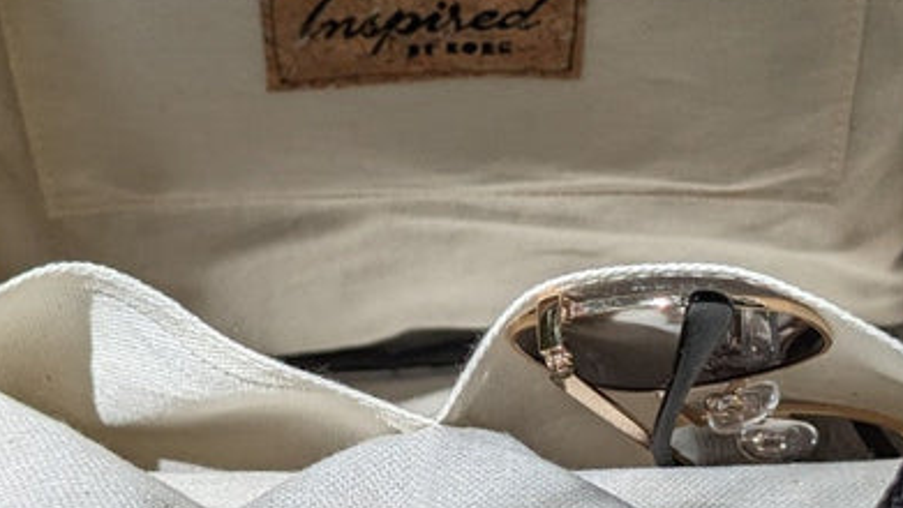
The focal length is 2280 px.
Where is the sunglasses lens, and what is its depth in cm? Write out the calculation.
Position in the image: (659, 338)
Edge pixels: (566, 349), (827, 340)
Span in the image = √((827 - 566)² + (349 - 340)²) = 261 px
Actual span ≈ 5.0 cm
Depth = focal length · actual span / span in the image = 2280 · 5.0 / 261 = 43.7 cm
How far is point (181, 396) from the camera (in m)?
0.413
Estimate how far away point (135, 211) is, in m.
0.491
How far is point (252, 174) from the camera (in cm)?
48.7
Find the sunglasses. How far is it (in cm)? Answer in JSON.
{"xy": [705, 370], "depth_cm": 43.4}
